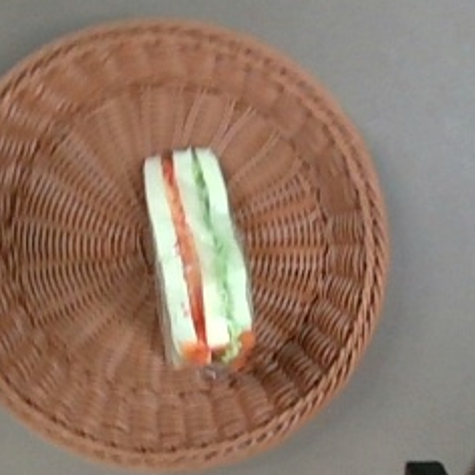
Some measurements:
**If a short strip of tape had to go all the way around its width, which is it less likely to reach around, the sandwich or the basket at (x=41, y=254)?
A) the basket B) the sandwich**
A

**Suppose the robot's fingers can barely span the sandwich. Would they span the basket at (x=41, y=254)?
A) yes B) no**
B

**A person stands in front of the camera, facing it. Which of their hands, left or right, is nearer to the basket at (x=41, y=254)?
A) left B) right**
B

